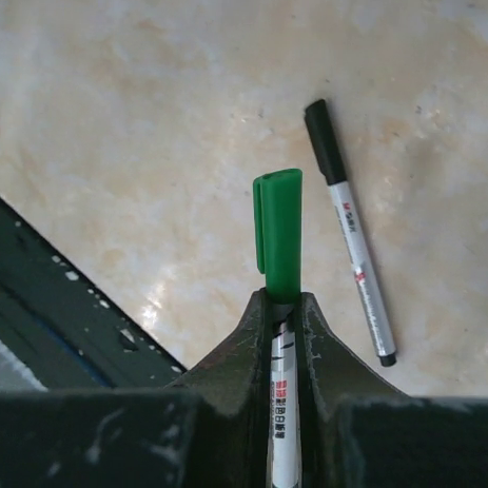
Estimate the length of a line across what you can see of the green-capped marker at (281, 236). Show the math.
Physical size: about 1.3 cm
Opposite edges: (255, 236), (300, 236)
Apparent size = 300 - 255 = 45 px
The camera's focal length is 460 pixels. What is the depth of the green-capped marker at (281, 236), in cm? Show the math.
Distance from the camera = focal length * physical size / apparent size = 460 * 1.3 / 45 = 13.3 cm
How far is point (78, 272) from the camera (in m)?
0.339
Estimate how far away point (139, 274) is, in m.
0.311
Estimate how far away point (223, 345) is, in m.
0.095
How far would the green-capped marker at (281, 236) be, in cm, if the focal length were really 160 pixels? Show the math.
Distance from the camera = focal length * physical size / apparent size = 160 * 1.3 / 45 = 4.6 cm
